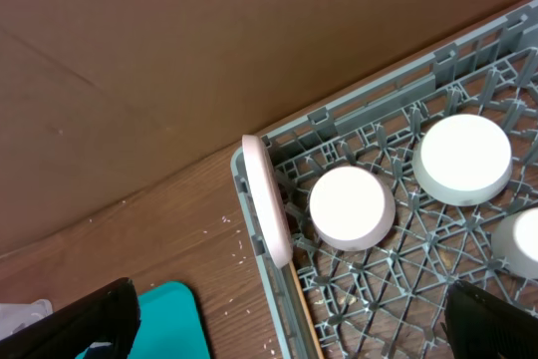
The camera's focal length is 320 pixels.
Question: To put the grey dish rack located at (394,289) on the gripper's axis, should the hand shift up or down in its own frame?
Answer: Down.

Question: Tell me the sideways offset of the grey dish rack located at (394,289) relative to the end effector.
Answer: Right 14.0 cm.

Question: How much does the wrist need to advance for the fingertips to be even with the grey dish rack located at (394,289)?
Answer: 26.8 cm.

